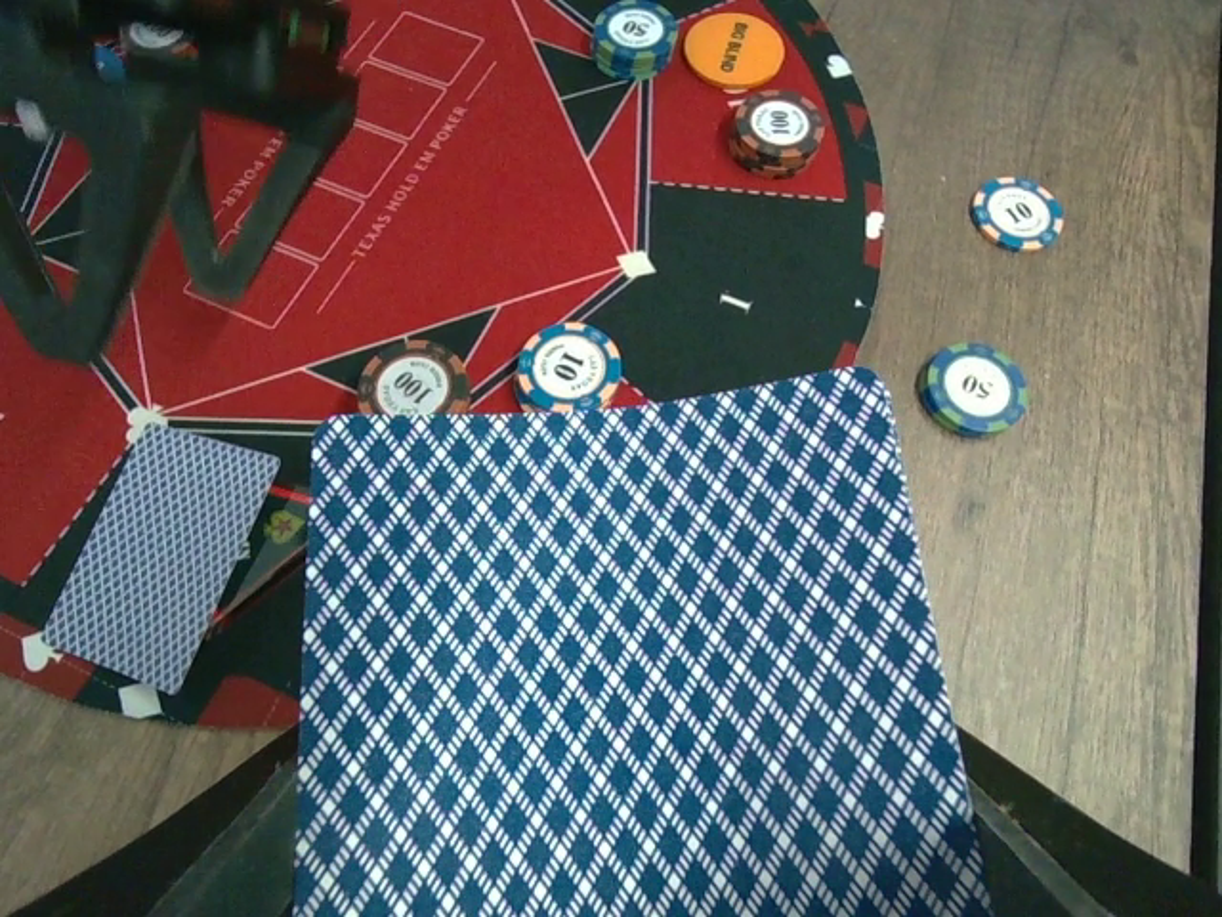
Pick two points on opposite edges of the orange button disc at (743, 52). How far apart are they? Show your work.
Actual size ≈ 4.9 cm
Endpoints: (684, 52), (783, 52)
Size in pixels = 783 − 684 = 99 px
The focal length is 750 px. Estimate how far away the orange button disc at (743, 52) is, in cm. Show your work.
Depth = focal length × actual size ÷ size in pixels = 750 × 4.9 ÷ 99 = 37.1 cm
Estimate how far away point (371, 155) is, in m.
0.340
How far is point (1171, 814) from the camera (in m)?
0.247
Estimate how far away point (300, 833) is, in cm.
6.6
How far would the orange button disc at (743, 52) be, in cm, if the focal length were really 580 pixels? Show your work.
Depth = focal length × actual size ÷ size in pixels = 580 × 4.9 ÷ 99 = 28.7 cm
